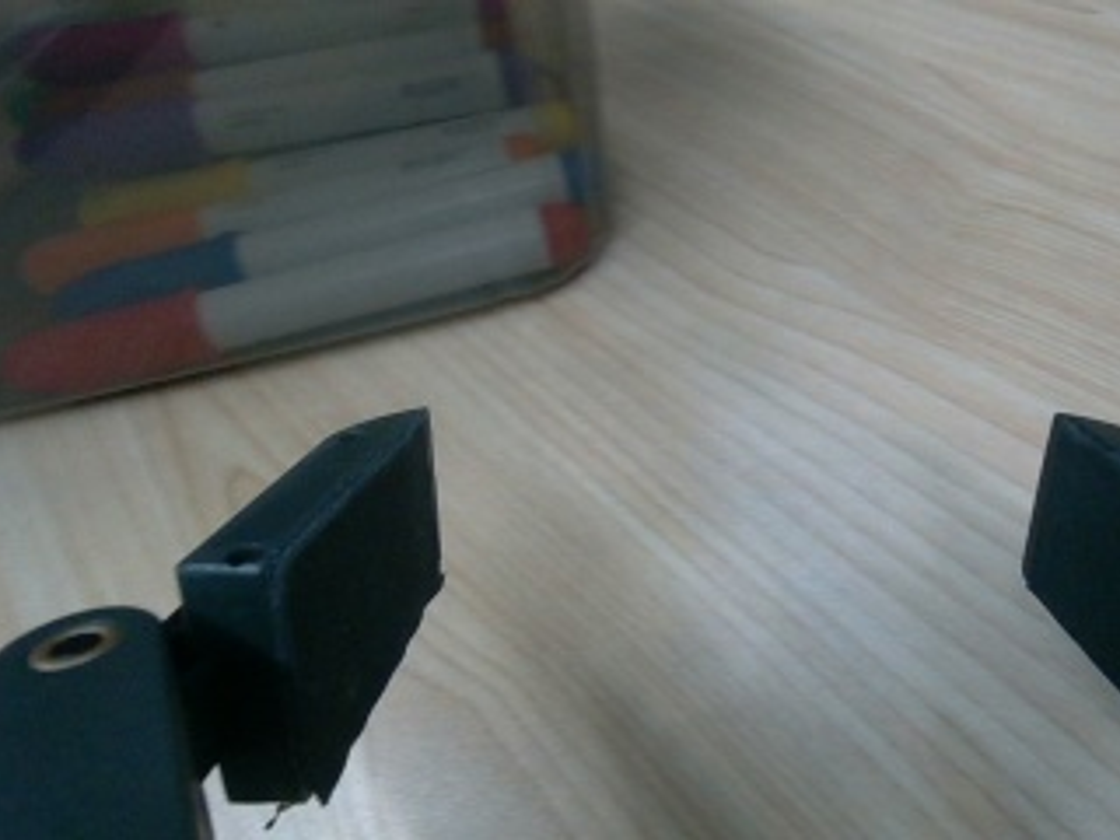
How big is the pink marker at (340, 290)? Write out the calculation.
Real size ~ 14.3 cm
Endpoints: (5, 379), (587, 225)
Size in pixels = sqrt((587 - 5)**2 + (379 - 225)**2) = 602 px
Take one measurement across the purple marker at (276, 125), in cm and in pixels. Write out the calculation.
Real size ~ 1.5 cm
Endpoints: (271, 91), (280, 150)
Size in pixels = sqrt((280 - 271)**2 + (150 - 91)**2) = 60 px
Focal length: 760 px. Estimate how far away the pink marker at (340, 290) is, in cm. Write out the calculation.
Distance = focal length * real size / size in pixels = 760 * 14.3 / 602 = 18.1 cm
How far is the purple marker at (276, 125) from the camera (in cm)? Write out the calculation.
Distance = focal length * real size / size in pixels = 760 * 1.5 / 60 = 19.0 cm
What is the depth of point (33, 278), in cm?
18.5
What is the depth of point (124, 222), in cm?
18.9
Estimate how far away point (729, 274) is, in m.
0.187
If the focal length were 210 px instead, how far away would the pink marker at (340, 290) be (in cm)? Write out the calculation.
Distance = focal length * real size / size in pixels = 210 * 14.3 / 602 = 5.0 cm
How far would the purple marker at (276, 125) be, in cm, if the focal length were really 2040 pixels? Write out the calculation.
Distance = focal length * real size / size in pixels = 2040 * 1.5 / 60 = 51.0 cm
